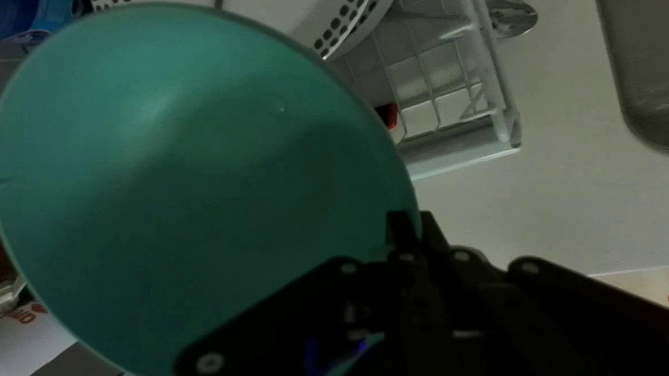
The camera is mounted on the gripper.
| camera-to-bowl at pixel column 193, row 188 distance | 22.0 cm |
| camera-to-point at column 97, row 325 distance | 19.7 cm |
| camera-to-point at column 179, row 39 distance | 16.3 cm |
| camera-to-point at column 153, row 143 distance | 20.8 cm |
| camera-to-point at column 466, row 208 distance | 43.8 cm |
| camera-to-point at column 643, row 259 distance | 39.2 cm |
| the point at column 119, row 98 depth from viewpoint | 18.6 cm |
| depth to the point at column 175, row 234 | 22.1 cm |
